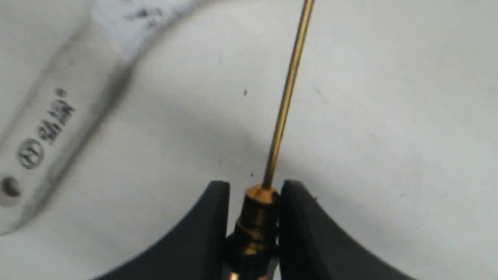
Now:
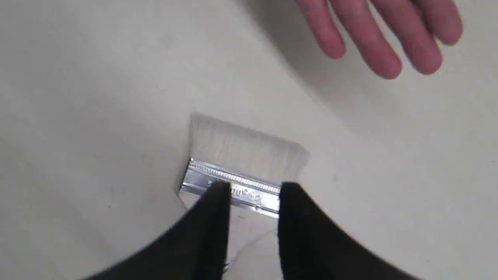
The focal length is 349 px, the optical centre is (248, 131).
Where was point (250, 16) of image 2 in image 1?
out of view
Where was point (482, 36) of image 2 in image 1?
out of view
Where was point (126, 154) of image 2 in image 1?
out of view
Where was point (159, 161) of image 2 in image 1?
out of view
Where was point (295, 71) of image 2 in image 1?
out of view
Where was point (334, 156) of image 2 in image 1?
out of view
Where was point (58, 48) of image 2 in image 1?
out of view
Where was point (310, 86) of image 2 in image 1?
out of view
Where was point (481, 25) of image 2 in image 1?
out of view
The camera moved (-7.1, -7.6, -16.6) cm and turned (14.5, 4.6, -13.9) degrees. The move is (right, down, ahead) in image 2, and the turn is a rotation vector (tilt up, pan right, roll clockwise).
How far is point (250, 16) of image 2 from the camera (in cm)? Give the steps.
Match in image 1: out of view, so can't triangulate
Depth ~ 32.4 cm
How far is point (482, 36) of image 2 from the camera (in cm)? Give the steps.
Match in image 1: out of view, so can't triangulate
Depth ~ 35.0 cm
